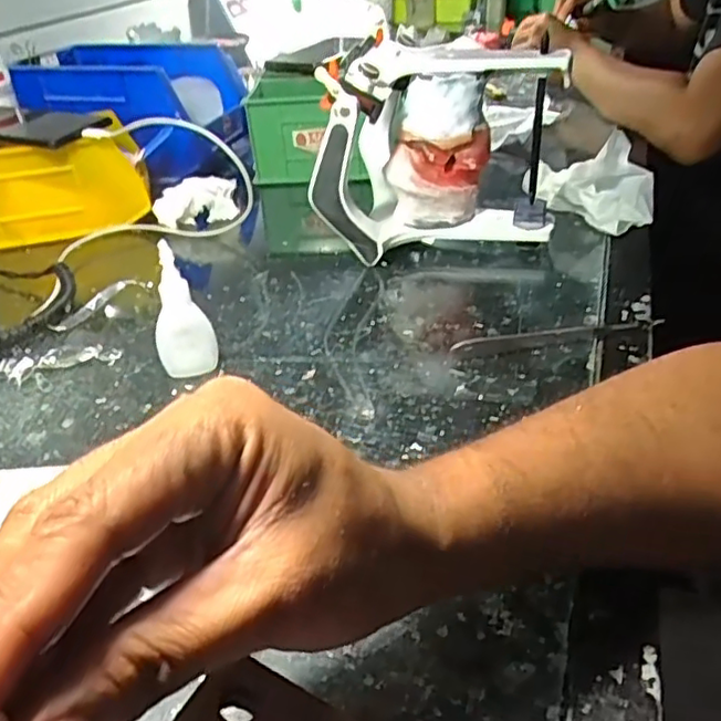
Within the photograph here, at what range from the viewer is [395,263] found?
557 mm

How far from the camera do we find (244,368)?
0.439m

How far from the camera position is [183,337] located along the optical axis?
42.0cm

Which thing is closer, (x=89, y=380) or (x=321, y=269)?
(x=89, y=380)

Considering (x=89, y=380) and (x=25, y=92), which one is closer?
(x=89, y=380)

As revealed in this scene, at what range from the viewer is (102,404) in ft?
1.376

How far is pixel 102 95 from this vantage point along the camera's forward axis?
0.712m

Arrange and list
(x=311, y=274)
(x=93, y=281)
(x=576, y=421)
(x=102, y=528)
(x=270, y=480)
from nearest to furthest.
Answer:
(x=102, y=528)
(x=270, y=480)
(x=576, y=421)
(x=311, y=274)
(x=93, y=281)

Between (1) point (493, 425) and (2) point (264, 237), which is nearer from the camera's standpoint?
(1) point (493, 425)

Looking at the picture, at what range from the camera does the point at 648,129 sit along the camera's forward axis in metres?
0.754

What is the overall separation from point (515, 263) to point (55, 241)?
417mm

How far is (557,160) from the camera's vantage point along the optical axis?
752 millimetres

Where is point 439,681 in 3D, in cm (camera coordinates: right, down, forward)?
(3.0, 12.2, 25.9)

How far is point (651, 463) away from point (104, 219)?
1.774 feet

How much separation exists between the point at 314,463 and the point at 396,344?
0.280 metres

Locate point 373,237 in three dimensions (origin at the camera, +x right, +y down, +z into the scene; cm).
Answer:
(1.0, -9.7, 53.4)

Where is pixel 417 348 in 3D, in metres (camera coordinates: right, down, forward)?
(0.037, -0.008, 0.446)

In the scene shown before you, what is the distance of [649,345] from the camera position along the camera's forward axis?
436mm

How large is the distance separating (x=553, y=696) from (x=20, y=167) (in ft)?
1.882

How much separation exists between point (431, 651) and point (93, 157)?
0.511m

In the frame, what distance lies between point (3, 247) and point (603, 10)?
835 millimetres

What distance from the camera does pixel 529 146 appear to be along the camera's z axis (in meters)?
0.773

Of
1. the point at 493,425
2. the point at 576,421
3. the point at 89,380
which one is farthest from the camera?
the point at 89,380
